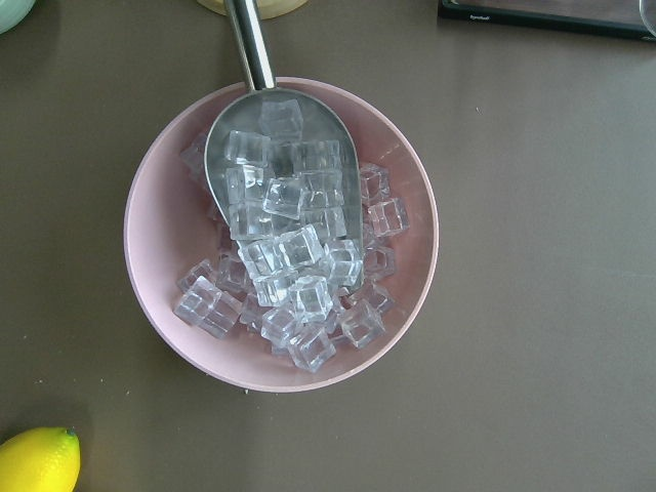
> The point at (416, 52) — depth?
398 mm
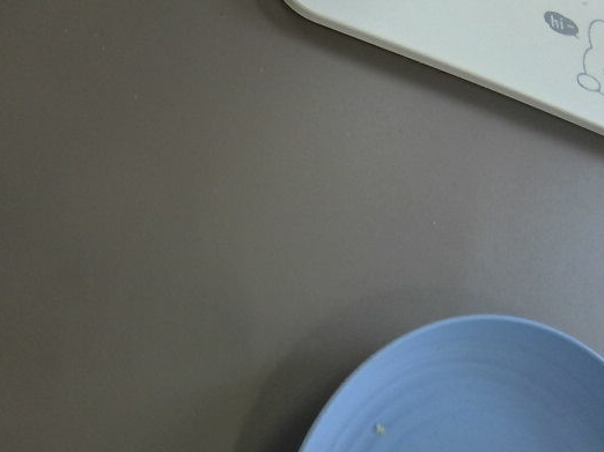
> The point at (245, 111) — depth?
283 mm
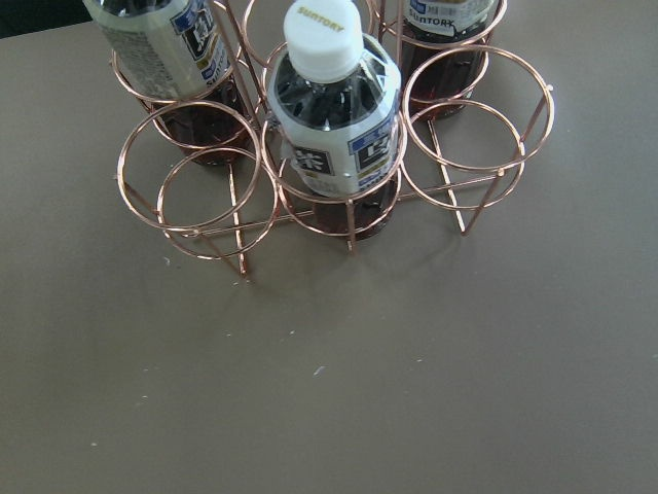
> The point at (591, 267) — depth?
364 mm
